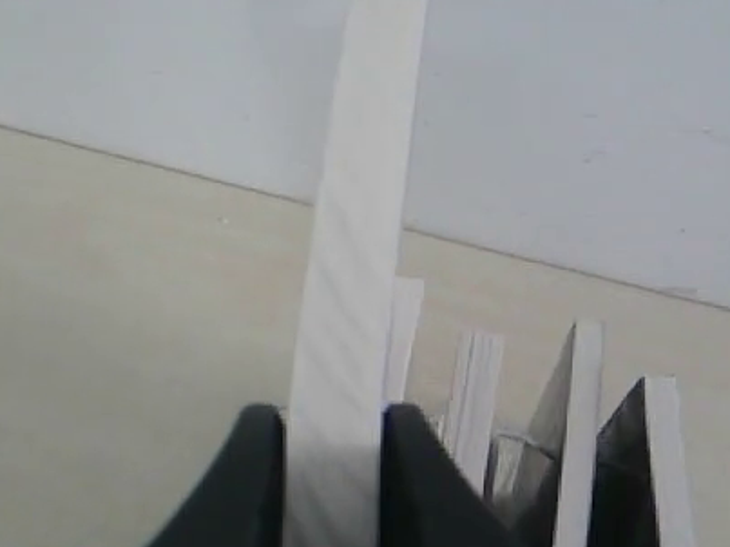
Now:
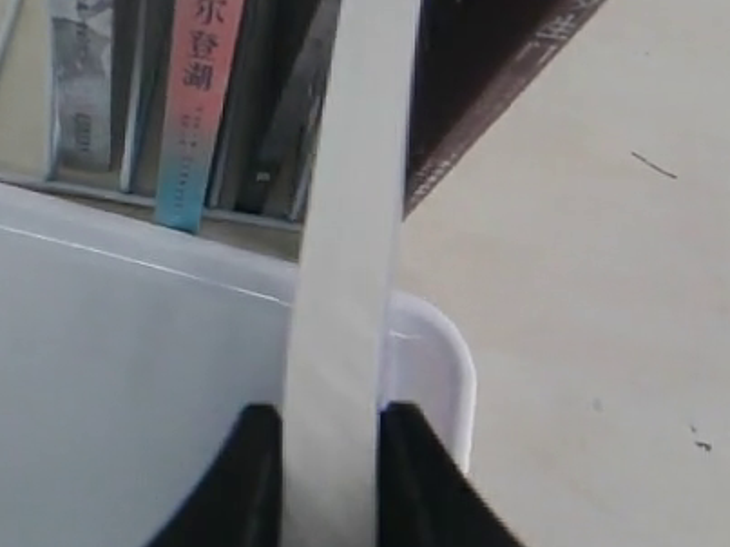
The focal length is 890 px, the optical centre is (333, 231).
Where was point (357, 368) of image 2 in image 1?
moved
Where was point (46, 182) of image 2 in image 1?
out of view
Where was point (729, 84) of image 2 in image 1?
out of view
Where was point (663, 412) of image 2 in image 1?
out of view
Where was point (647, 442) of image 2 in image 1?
out of view
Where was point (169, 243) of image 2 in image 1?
out of view
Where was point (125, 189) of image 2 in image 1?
out of view
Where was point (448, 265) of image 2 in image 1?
out of view
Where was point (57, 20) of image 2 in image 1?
out of view
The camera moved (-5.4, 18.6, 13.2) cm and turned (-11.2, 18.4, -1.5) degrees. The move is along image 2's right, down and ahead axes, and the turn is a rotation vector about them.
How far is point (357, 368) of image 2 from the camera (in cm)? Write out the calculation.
In image 1: it moved, so can't triangulate
Depth ≈ 10.6 cm
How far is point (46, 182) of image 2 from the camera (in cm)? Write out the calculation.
In image 1: out of view, so can't triangulate
Depth ≈ 33.3 cm
